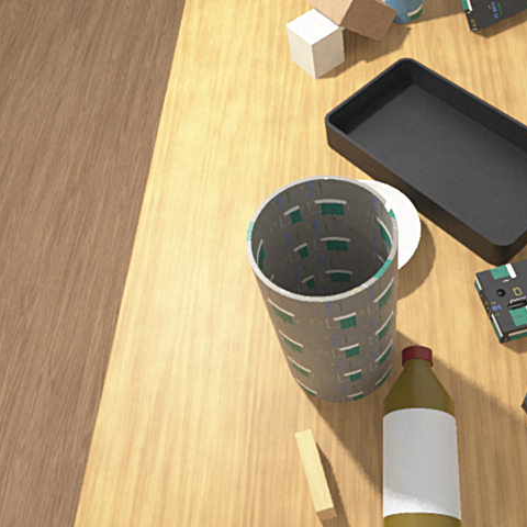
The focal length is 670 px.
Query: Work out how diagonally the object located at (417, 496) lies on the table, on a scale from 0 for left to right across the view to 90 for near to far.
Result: ~85 degrees
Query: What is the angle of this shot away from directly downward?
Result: ~34 degrees
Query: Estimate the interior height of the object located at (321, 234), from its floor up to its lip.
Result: ~21.0 centimeters
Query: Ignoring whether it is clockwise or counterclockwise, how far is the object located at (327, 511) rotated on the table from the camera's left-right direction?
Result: ~77 degrees
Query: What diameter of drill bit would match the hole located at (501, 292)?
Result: ~1.0 centimeters
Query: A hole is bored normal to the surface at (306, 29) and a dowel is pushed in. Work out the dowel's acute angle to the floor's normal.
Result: ~0 degrees
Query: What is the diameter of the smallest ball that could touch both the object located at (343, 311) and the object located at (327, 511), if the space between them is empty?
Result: ~4.1 centimeters
